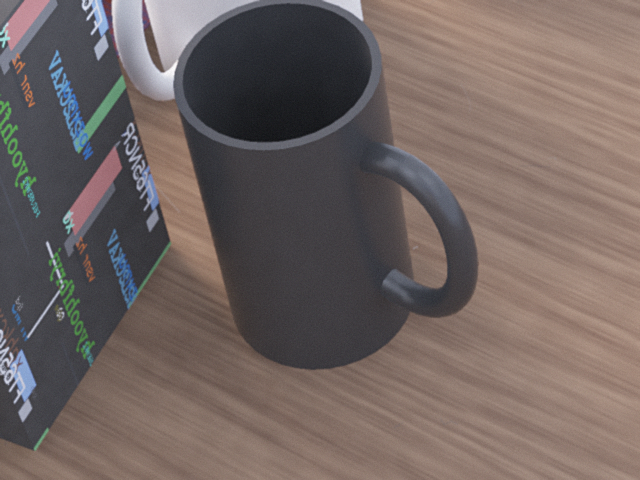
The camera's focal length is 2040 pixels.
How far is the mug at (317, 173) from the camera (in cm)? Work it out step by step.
Actual size ≈ 6.8 cm
Edges: (209, 227), (392, 137)
Size in pixels = √((392 - 209)² + (227 - 137)²) = 204 px
Depth = focal length · actual size / size in pixels = 2040 · 6.8 / 204 = 68.0 cm
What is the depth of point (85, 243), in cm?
68.0
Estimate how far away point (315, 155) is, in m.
0.614
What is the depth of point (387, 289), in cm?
67.6
